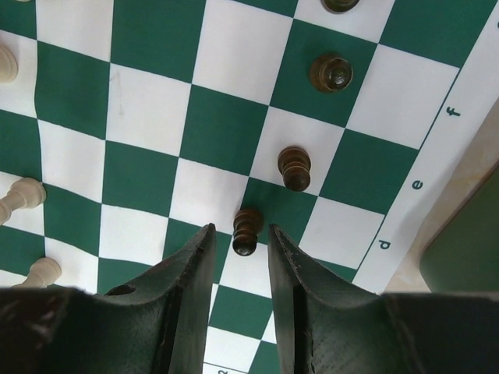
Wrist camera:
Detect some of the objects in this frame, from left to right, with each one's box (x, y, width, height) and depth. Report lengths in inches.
- green and white chessboard: [0, 0, 499, 374]; 5.9 in
- beige wooden chess piece: [0, 178, 46, 47]; 6.4 in
- beige wooden chess piece: [12, 257, 50, 31]; 7.3 in
- brown wooden chess piece: [232, 209, 32, 47]; 6.0 in
- brown wooden chess piece: [278, 146, 33, 46]; 5.2 in
- brown wooden chess piece: [309, 53, 44, 40]; 4.3 in
- dark green object: [420, 168, 79, 123]; 5.4 in

